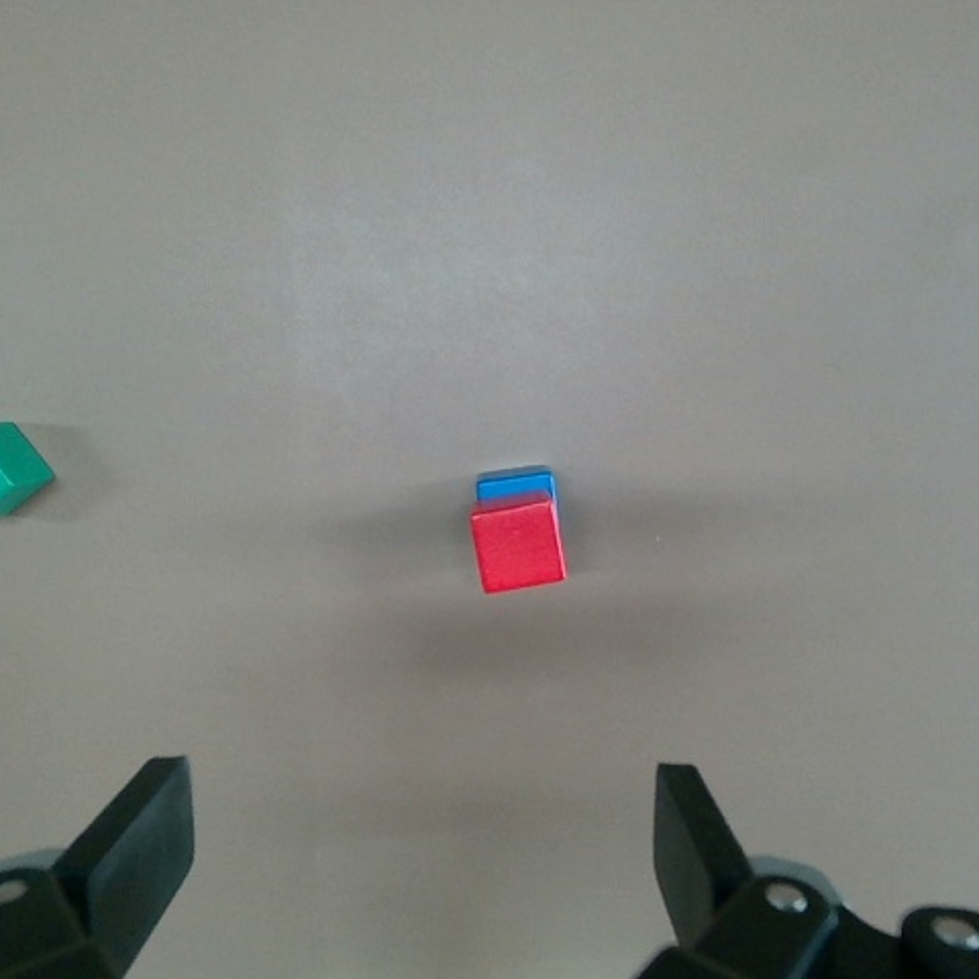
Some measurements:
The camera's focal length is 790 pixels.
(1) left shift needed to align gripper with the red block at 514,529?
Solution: No
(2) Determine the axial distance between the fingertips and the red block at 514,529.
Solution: 29.8 centimetres ahead.
